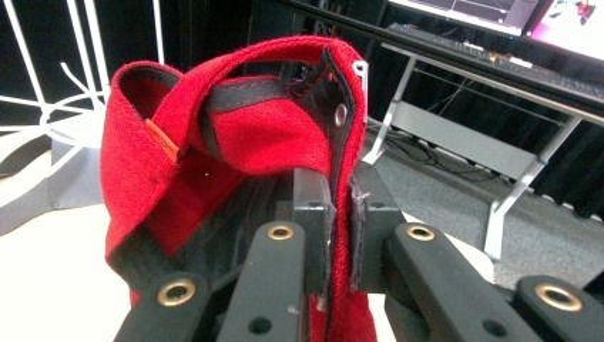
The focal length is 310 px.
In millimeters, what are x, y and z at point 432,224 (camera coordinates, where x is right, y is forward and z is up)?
(649, 1530, -268)

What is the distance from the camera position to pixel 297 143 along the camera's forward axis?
10.9 centimetres

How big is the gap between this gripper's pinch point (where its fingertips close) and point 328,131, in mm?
21

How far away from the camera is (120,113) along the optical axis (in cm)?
12.1

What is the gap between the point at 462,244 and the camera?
0.548 m

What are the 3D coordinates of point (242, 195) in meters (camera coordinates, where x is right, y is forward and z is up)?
(-0.029, 0.155, -0.013)

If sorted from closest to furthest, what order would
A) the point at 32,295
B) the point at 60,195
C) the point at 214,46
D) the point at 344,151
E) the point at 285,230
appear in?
1. the point at 285,230
2. the point at 344,151
3. the point at 32,295
4. the point at 60,195
5. the point at 214,46

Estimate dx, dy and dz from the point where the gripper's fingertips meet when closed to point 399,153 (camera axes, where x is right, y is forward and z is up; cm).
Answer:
(64.0, 193.3, 12.1)

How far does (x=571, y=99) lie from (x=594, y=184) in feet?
4.215

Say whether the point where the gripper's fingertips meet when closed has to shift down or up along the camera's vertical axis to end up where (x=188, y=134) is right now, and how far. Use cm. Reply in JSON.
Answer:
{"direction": "up", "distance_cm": 1.9}

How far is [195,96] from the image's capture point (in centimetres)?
10.5

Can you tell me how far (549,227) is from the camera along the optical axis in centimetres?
173.1

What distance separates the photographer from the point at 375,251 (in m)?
0.081

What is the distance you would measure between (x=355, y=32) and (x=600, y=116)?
30.95 inches

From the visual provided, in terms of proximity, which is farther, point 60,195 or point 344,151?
point 60,195

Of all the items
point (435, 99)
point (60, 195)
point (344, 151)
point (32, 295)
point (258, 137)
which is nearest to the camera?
point (344, 151)

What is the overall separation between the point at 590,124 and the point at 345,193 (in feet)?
7.321

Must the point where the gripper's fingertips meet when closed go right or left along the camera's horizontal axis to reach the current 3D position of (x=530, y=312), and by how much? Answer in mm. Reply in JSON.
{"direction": "right", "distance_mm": 31}

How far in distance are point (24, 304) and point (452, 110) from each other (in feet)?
6.815

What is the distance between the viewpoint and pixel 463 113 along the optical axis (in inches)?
75.53

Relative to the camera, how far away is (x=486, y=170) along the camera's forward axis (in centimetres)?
206.9

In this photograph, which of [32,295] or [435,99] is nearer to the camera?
[32,295]

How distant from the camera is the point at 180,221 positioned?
0.158 meters

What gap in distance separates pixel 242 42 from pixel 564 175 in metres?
2.007

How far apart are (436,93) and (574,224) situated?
1111 millimetres

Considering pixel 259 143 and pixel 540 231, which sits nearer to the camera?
pixel 259 143

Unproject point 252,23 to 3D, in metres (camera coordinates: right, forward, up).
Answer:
(-0.236, 1.504, 0.716)
